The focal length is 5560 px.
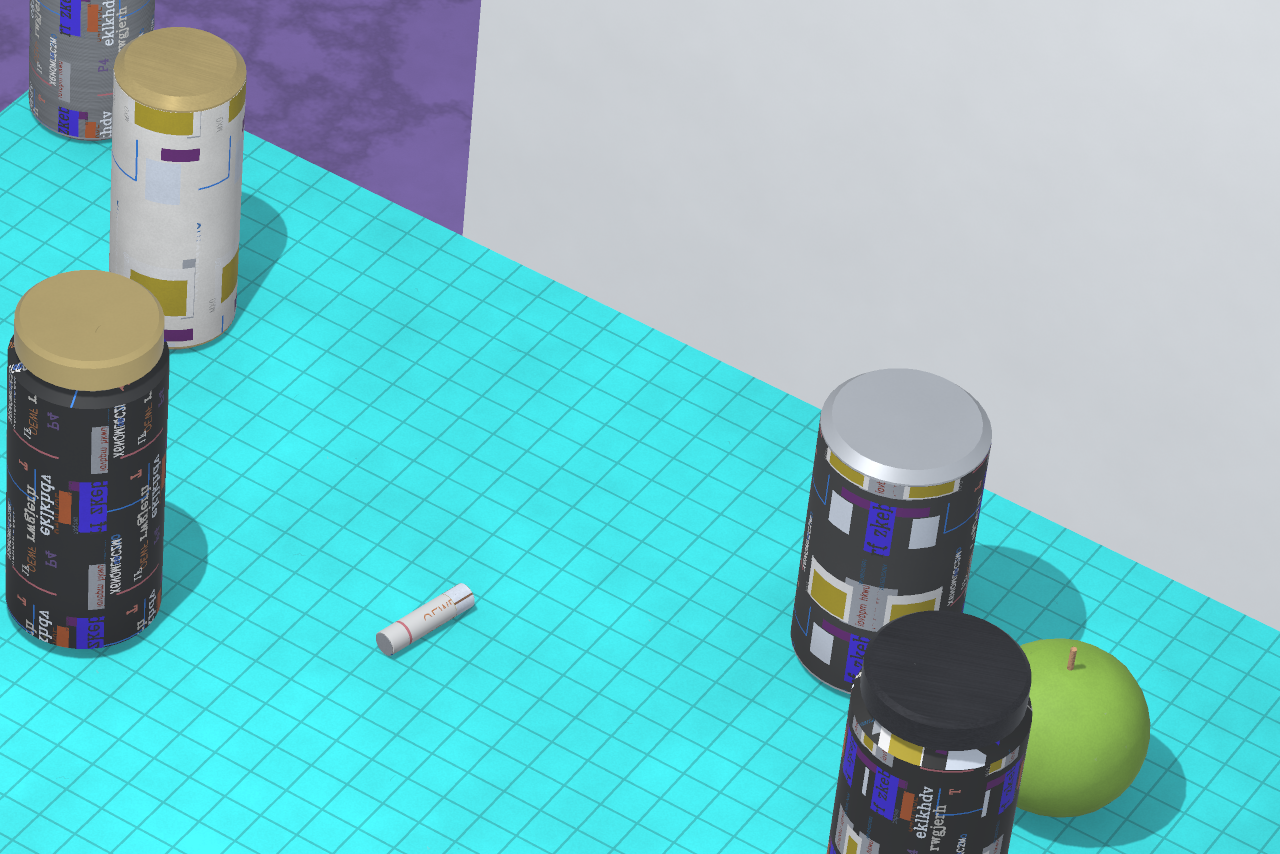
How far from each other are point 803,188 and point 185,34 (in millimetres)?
581

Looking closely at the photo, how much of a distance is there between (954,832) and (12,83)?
1874 millimetres

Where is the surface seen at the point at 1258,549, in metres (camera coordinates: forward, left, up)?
(2.716, -0.302, -0.060)

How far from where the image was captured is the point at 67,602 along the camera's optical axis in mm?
2138

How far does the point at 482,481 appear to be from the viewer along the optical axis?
225.4cm

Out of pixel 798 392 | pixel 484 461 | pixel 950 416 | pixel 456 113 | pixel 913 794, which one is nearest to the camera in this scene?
pixel 913 794

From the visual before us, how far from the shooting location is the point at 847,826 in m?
2.017

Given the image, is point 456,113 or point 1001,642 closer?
point 1001,642

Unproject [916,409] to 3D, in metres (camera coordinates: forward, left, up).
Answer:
(2.123, -0.106, 0.007)

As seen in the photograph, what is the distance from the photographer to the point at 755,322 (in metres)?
2.825

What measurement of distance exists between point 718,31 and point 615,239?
0.538 ft

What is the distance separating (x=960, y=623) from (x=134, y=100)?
431 millimetres

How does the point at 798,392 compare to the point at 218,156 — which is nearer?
the point at 218,156

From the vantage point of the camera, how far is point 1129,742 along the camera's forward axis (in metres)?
2.106

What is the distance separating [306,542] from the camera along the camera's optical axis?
2.219 meters

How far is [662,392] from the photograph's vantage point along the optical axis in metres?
2.303

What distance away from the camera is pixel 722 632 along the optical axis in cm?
220.0

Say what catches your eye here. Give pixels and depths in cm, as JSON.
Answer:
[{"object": "jar", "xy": [933, 739], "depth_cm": 196.7}, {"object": "battery", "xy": [425, 619], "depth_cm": 217.8}]
